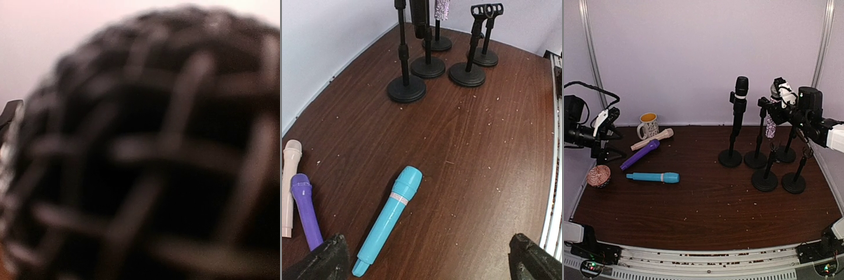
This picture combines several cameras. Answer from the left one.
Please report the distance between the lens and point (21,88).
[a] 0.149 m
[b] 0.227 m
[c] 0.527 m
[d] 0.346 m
[c] 0.527 m

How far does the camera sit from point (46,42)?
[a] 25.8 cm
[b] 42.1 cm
[b] 42.1 cm

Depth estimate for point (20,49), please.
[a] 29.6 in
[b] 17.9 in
[b] 17.9 in

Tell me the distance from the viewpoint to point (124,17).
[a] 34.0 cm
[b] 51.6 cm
[a] 34.0 cm

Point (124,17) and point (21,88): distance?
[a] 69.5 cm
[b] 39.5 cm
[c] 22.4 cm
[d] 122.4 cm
[b] 39.5 cm

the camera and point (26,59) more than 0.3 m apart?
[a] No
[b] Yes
[b] Yes

